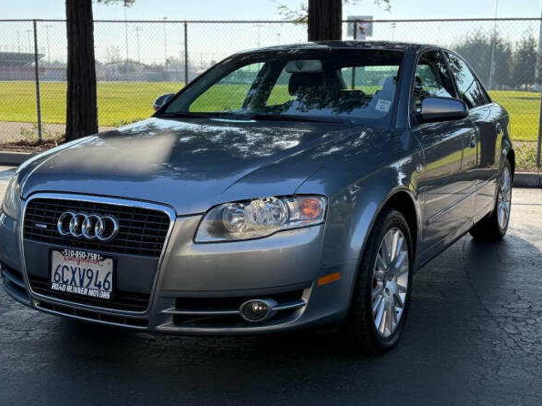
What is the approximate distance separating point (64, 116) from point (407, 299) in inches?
798

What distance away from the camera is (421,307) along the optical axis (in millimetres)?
4694

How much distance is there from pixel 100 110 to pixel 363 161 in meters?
23.4

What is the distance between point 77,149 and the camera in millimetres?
3971

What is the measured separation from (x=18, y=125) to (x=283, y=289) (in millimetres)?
17389

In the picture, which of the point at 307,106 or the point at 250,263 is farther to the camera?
the point at 307,106

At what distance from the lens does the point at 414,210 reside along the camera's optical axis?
413cm

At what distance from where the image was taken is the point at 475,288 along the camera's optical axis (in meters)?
5.13

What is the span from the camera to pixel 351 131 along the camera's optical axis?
414 centimetres

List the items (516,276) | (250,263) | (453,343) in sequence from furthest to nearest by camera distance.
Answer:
1. (516,276)
2. (453,343)
3. (250,263)

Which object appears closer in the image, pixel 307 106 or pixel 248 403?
pixel 248 403

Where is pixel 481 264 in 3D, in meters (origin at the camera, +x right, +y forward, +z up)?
(1.65, 5.79, -0.48)

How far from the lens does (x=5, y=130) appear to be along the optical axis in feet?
55.9

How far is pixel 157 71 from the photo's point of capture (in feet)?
70.3

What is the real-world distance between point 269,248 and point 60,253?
0.99m

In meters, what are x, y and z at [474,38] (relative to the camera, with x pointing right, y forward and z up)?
(6.65, 24.17, 5.39)

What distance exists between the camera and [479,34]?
22.0 m

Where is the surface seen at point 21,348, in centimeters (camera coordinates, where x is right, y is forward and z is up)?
(-131, 391, -76)

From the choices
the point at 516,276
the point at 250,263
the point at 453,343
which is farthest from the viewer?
the point at 516,276

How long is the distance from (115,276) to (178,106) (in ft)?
6.89

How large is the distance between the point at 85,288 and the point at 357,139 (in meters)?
1.61

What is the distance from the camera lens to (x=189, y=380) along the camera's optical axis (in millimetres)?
3500

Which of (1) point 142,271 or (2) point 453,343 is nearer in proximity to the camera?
(1) point 142,271
